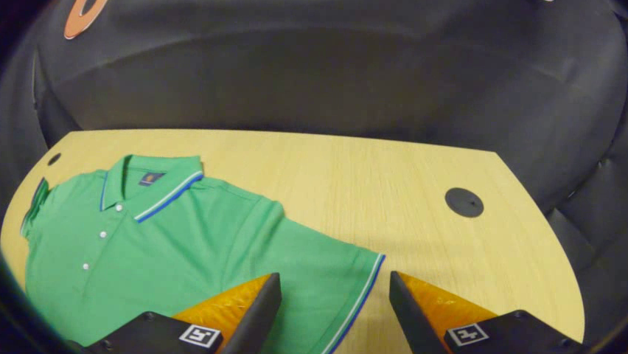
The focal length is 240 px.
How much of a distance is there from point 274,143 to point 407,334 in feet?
1.047

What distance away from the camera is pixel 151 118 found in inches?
15.20

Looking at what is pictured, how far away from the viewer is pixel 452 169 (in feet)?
0.993

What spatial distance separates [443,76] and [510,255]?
0.282m

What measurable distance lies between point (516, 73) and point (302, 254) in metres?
0.413

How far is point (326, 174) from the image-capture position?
11.44 inches

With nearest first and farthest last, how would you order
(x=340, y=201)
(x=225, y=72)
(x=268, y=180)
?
(x=340, y=201) → (x=268, y=180) → (x=225, y=72)

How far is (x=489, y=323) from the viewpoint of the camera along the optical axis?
56 millimetres

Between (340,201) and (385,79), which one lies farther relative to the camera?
(385,79)

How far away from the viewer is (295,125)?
1.232ft

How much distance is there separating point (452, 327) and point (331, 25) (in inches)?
13.83

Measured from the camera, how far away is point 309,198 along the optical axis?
0.254 meters

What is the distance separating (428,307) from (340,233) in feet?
0.416

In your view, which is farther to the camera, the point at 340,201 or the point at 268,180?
the point at 268,180

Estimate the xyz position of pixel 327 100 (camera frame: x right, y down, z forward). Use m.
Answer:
(0.019, -0.129, 0.336)

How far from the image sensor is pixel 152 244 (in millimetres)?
184

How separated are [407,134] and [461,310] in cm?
33.3

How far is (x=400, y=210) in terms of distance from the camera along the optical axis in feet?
0.776

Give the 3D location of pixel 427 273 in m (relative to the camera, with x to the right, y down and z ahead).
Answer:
(0.097, 0.095, 0.171)

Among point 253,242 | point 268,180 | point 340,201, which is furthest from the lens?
point 268,180

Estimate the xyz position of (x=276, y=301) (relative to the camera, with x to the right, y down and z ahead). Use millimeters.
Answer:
(-26, 90, 130)

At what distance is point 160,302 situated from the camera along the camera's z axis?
0.441 ft

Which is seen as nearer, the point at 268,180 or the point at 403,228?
the point at 403,228
